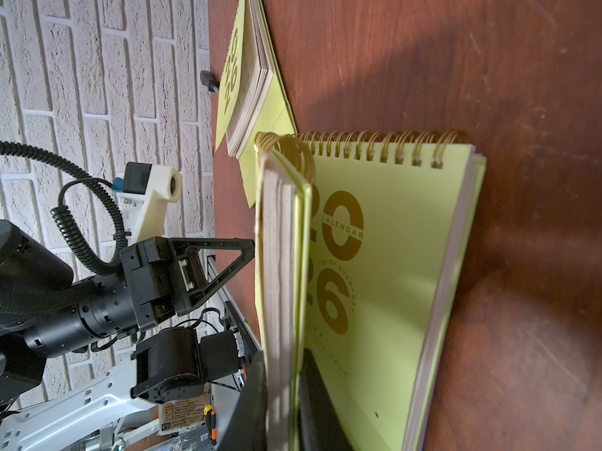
**Question:** At what distance from the camera does the spot at <202, 127> appear in millimetres?
**Answer:** 605mm

**Question:** At what distance from the camera does the spot at <244, 171> appear in millimetres?
**Answer:** 343mm

**Question:** At what distance from the camera does the spot at <38, 226> appear in millimetres?
**Answer:** 488mm

**Question:** At what distance from the camera does the spot at <297, 436> appear in millimetres?
**Answer:** 77mm

**Question:** At what distance from the camera does the spot at <81, 359> appear in millimetres?
**Answer:** 573mm

**Question:** At what distance from the camera does the spot at <548, 253> appear in millimetres?
**Answer:** 91mm

